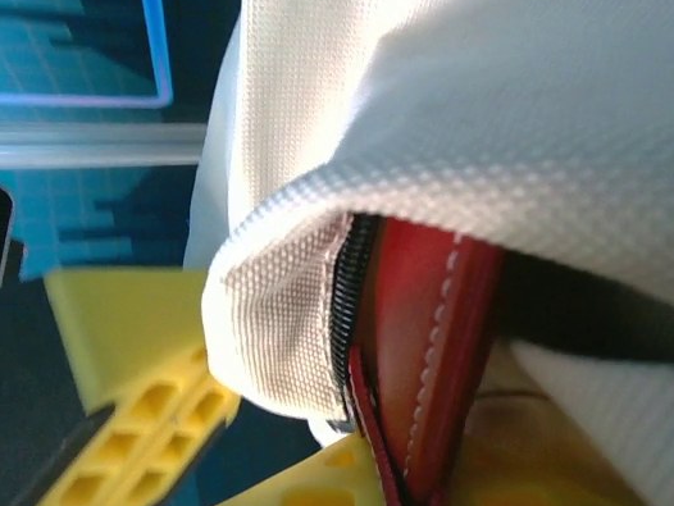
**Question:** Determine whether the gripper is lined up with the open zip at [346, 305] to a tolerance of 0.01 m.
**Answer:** no

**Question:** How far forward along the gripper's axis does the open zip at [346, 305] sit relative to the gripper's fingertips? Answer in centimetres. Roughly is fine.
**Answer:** approx. 1 cm

